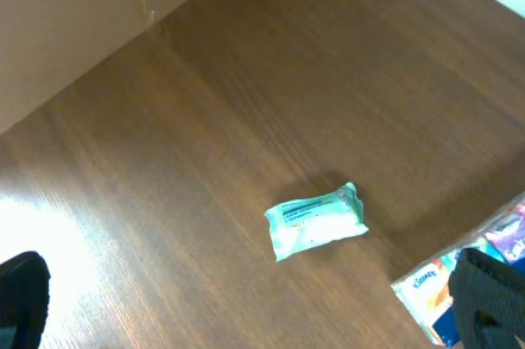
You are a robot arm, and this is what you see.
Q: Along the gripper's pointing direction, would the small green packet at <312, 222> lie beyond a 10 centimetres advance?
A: yep
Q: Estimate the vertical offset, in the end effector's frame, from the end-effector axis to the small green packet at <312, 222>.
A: Go 21.6 centimetres down.
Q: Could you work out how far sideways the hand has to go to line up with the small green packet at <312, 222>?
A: Something like 5.6 centimetres right.
